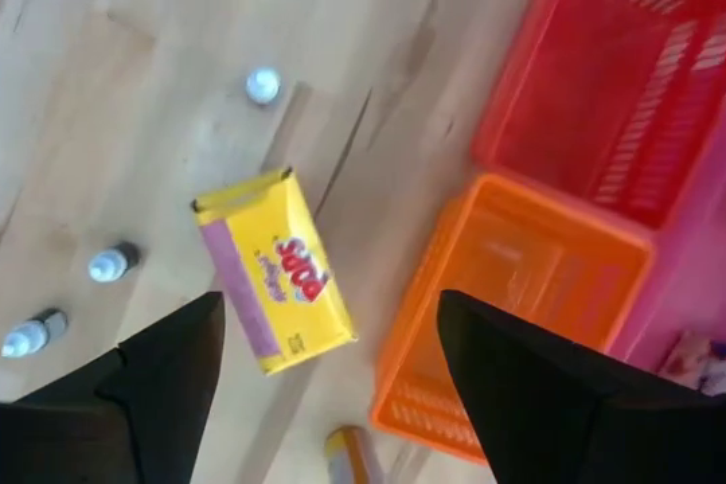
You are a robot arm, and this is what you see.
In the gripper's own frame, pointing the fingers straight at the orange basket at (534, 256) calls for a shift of 5.7 inches right and 2.2 inches down.
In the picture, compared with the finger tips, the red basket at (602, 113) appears higher.
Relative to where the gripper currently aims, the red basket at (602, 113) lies 7.3 inches right and 1.4 inches up.
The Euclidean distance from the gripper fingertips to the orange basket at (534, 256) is 9.2 inches.
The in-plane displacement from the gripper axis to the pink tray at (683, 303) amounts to 10.1 inches right and 3.6 inches down.
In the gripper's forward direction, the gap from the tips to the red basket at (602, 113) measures 7.8 inches.
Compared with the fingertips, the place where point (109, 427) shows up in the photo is lower.
